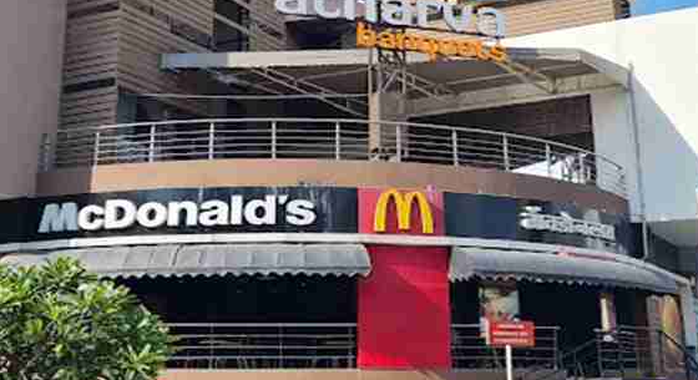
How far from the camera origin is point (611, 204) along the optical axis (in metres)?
21.6

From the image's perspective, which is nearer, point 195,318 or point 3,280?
point 3,280

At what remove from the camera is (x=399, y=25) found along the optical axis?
20.4 m

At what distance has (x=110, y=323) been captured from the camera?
30.5ft

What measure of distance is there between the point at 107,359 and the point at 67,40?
12.4 metres

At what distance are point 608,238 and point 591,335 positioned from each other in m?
2.95

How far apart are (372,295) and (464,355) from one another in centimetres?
303

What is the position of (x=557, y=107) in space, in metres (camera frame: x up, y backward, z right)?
(2.21, -25.49, 5.57)

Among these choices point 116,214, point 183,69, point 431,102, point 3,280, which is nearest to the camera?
point 3,280

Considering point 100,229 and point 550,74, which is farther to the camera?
point 550,74

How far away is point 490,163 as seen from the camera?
2612 cm

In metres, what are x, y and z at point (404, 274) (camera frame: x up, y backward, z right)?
(-1.55, -17.69, 1.01)

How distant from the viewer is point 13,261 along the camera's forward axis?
1740cm

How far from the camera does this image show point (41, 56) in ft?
63.5

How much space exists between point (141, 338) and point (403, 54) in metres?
12.5

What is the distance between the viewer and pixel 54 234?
59.2ft

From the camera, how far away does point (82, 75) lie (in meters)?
19.9

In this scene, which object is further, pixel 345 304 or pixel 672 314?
pixel 672 314

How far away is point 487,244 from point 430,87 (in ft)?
24.4

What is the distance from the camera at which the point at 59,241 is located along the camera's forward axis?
59.0 ft

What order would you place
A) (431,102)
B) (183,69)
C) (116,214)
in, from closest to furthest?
1. (116,214)
2. (183,69)
3. (431,102)

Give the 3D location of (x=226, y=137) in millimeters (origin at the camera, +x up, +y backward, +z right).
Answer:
(1296, -23331, -3026)

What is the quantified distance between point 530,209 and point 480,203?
124 centimetres
